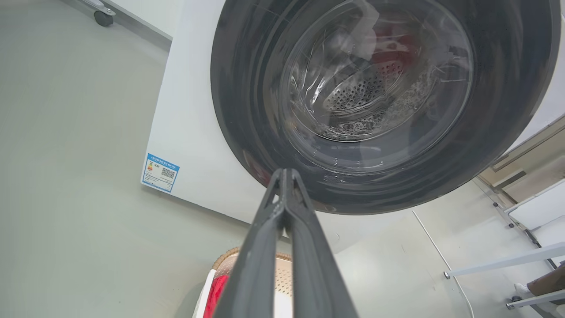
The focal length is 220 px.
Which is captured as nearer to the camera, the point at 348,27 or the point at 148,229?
the point at 348,27

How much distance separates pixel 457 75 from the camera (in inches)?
12.07

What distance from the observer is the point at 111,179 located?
1.617ft

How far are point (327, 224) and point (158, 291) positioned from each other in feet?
1.257

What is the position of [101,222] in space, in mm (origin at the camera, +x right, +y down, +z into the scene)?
(-366, 140, 427)

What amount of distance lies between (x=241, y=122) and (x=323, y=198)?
0.717 feet

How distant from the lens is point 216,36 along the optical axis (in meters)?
0.265

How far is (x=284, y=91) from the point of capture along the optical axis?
34.3 centimetres

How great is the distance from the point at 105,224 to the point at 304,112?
45.8 cm

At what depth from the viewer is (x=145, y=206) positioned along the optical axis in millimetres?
496

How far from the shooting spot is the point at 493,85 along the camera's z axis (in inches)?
11.22

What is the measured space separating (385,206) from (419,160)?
0.362 ft

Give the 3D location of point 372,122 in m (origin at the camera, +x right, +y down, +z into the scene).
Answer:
(0.172, -0.060, 0.409)

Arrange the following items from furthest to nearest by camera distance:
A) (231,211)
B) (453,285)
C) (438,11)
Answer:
(453,285), (231,211), (438,11)

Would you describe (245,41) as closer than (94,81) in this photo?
Yes

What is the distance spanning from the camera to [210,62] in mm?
284

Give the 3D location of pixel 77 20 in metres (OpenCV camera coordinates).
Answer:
(-0.777, -0.507, 0.771)

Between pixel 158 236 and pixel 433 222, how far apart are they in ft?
4.754

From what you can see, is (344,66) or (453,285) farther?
(453,285)

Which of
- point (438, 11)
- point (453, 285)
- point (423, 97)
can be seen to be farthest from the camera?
point (453, 285)

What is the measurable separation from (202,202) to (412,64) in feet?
1.671

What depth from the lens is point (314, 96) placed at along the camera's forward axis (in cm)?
37.8

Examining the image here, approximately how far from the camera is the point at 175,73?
1.038ft
